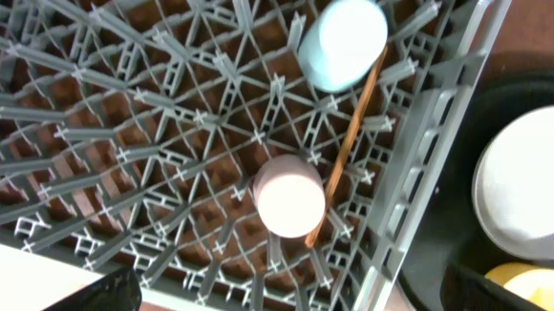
(1) If the gripper moves 49 cm in the direction it points, is it still short of the yellow bowl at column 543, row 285, or not? Yes or no?
Solution: No.
(2) Quick one: is the yellow bowl leftward of the tool tip? Yes or no?
Solution: No.
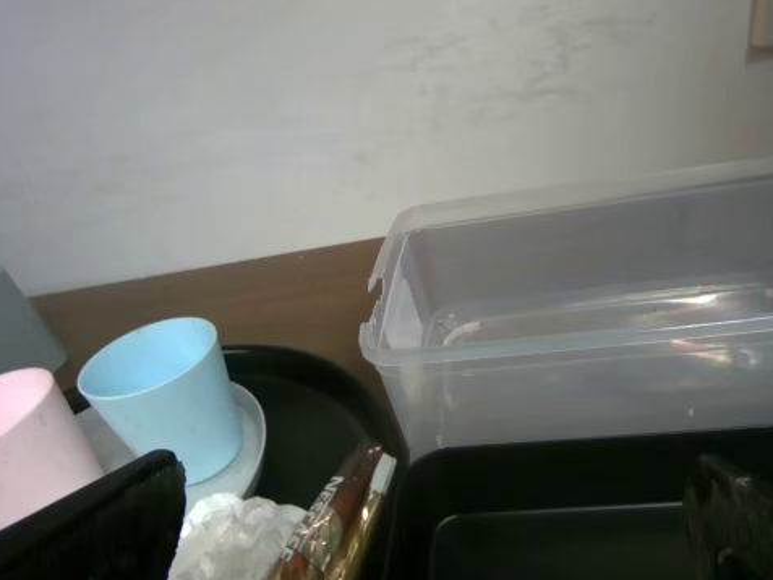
(3) If the gripper moves 20 cm in the direction it points, is it still short of the pink cup, or not? Yes or no?
Solution: No.
(4) Quick one: is the pink cup leftward of the tool tip? Yes or no?
Solution: Yes.
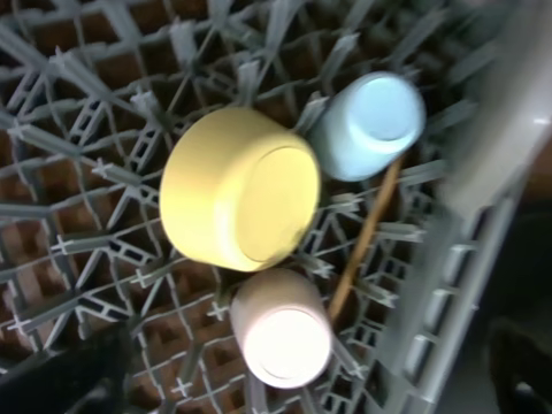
(5) If the gripper moves 28 cm in the direction it points, is it still short of the yellow bowl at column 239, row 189, or not? Yes or no?
Solution: No.
(6) Quick one: is the yellow bowl leftward of the tool tip? Yes or no?
Solution: Yes.
